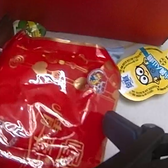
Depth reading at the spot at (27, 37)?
0.175 meters from the camera.
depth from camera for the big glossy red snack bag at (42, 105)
About 0.152 meters from the camera.
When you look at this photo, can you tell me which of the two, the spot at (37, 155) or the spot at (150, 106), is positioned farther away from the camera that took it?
The spot at (150, 106) is more distant.
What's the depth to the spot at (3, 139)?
Estimated at 0.135 meters.
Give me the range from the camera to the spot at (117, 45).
I'd estimate 0.234 meters.
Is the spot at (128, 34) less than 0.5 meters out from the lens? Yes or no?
yes
